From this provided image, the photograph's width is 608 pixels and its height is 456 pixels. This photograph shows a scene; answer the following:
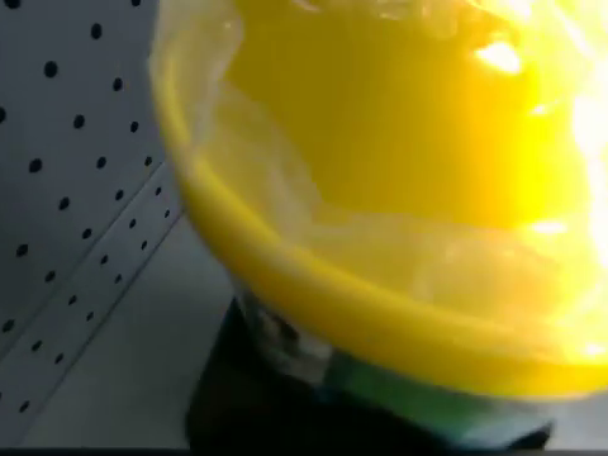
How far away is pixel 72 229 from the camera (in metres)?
0.205

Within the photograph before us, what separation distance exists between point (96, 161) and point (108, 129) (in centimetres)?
1.7

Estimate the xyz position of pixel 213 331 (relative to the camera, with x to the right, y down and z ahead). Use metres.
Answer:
(-0.054, 0.062, 0.247)

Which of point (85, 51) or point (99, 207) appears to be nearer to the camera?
point (85, 51)

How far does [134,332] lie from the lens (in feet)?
0.800

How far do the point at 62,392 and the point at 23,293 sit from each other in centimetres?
7.0

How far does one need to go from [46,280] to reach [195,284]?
0.282ft

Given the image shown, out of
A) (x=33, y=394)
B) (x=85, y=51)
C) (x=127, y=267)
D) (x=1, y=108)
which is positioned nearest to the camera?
(x=1, y=108)

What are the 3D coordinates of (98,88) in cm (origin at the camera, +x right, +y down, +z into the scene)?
(-9.5, -6.4, 19.2)

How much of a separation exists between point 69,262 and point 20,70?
0.310 feet

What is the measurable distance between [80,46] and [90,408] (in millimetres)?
180

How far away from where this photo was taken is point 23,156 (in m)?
0.166

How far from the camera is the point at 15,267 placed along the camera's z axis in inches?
7.09

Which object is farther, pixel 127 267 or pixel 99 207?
pixel 127 267

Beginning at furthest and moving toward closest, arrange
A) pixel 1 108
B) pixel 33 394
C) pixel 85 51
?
pixel 33 394, pixel 85 51, pixel 1 108

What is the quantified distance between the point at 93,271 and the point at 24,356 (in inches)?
2.00

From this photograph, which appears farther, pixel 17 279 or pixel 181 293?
pixel 181 293

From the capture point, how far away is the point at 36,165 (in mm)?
176

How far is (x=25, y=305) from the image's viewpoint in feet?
0.630

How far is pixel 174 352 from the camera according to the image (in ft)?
0.781

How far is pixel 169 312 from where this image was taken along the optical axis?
0.830 feet

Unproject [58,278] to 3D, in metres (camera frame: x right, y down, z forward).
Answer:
(-0.121, 0.025, 0.205)

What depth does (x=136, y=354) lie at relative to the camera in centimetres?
23.7
